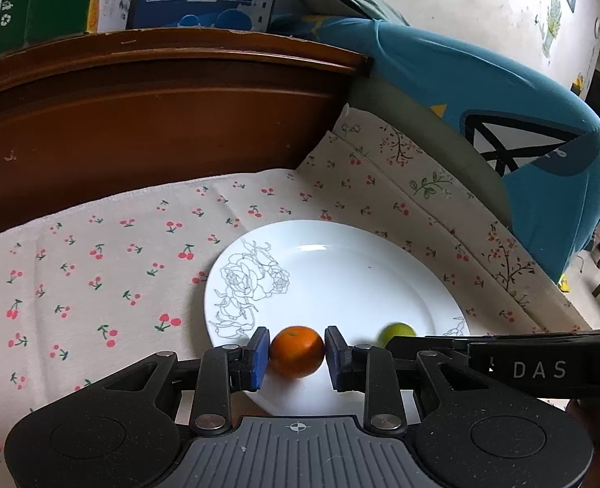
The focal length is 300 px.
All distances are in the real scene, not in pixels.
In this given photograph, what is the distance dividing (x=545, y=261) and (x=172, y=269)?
31.3 centimetres

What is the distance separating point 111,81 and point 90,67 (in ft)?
0.087

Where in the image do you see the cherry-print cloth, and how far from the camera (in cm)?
[97, 265], 19.6 cm

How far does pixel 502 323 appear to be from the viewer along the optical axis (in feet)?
0.787

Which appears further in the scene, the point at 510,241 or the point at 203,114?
the point at 203,114

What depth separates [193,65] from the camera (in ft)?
0.767

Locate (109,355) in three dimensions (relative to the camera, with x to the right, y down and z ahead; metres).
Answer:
(-0.118, 0.067, 0.150)

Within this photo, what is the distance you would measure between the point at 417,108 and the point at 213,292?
0.270m

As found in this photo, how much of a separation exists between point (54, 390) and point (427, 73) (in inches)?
16.11

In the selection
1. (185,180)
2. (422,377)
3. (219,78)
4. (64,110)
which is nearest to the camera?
(422,377)

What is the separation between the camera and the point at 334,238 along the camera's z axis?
0.907 feet

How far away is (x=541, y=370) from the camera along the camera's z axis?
7.3 cm

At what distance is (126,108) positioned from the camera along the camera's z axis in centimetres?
22.6

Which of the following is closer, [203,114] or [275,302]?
[275,302]

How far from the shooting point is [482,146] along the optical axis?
228 mm

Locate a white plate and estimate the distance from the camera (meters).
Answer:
(337, 273), 0.249 meters

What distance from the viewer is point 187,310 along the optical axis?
0.192 meters

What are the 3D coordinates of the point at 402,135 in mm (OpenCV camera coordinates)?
(108, -116, 292)

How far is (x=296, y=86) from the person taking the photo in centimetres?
30.7
